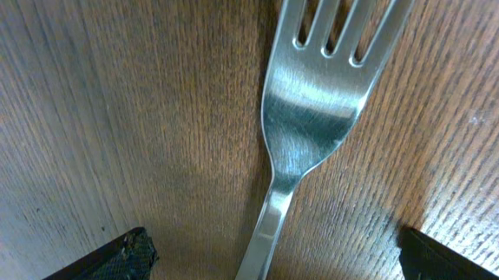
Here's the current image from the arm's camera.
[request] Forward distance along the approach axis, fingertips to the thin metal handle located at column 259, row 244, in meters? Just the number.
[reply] 0.009
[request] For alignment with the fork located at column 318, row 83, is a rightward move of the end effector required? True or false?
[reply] True.
